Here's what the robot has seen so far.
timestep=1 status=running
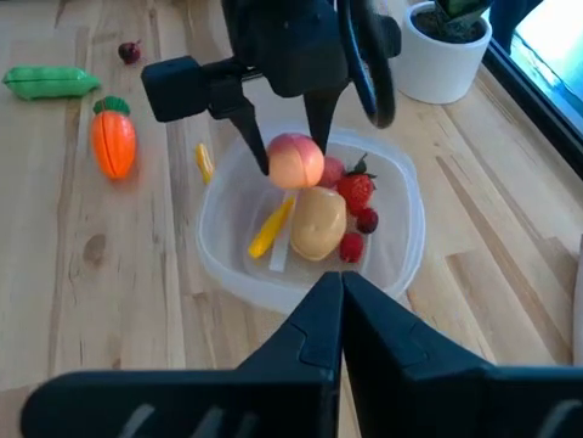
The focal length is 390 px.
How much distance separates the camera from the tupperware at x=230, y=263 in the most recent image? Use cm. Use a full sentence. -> Along the camera's viewing axis, the tupperware at x=230, y=263 in the most recent image is 33 cm out.
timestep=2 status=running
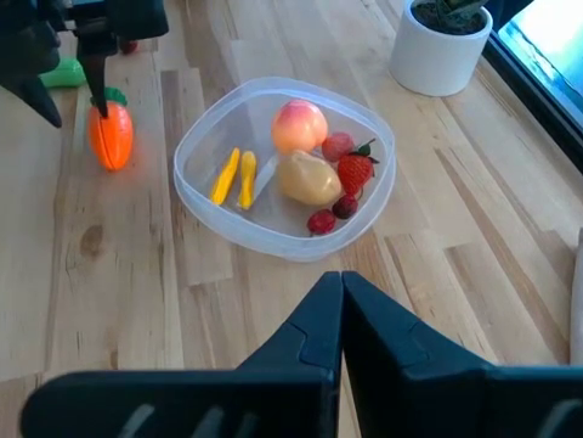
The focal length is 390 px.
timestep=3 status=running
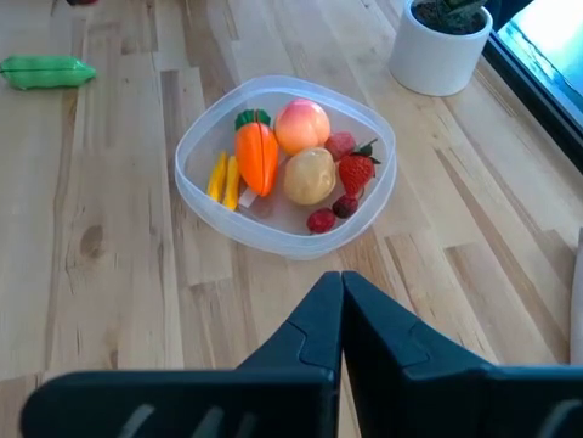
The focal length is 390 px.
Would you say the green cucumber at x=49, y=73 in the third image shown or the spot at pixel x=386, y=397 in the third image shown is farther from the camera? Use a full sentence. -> As for the green cucumber at x=49, y=73 in the third image shown and the spot at pixel x=386, y=397 in the third image shown, the farther away is the green cucumber at x=49, y=73 in the third image shown.
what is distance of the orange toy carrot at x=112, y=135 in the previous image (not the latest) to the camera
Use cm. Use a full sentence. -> The distance from the camera to the orange toy carrot at x=112, y=135 in the previous image (not the latest) comes out to 36 cm.
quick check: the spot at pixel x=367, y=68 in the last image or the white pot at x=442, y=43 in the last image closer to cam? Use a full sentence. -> Of the spot at pixel x=367, y=68 in the last image and the white pot at x=442, y=43 in the last image, the camera is closer to the white pot at x=442, y=43 in the last image.
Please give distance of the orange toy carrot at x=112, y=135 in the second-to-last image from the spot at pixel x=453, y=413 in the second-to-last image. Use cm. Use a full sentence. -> Measured in 3D, the distance from the orange toy carrot at x=112, y=135 in the second-to-last image to the spot at pixel x=453, y=413 in the second-to-last image is 38 cm.
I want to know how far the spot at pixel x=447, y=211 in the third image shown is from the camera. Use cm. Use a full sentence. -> Measured from the camera, the spot at pixel x=447, y=211 in the third image shown is 37 cm away.
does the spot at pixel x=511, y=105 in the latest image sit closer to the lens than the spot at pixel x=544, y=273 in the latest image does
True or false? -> false
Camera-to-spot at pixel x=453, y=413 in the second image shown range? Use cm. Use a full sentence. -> Measured from the camera, the spot at pixel x=453, y=413 in the second image shown is 4 cm away.
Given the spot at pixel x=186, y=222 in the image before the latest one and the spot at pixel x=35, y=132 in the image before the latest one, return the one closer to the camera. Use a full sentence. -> Between the spot at pixel x=35, y=132 in the image before the latest one and the spot at pixel x=186, y=222 in the image before the latest one, the nearer to the camera turns out to be the spot at pixel x=186, y=222 in the image before the latest one.
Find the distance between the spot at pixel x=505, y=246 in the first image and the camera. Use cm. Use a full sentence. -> The spot at pixel x=505, y=246 in the first image lies at roughly 36 cm from the camera.
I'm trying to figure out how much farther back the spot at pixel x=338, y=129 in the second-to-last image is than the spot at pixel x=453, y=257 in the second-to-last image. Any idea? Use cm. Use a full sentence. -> The depth of the spot at pixel x=338, y=129 in the second-to-last image exceeds that of the spot at pixel x=453, y=257 in the second-to-last image by 7 cm.
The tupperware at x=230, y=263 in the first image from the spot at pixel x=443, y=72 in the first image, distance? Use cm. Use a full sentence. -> The 3D distance between the tupperware at x=230, y=263 in the first image and the spot at pixel x=443, y=72 in the first image comes to 33 cm.
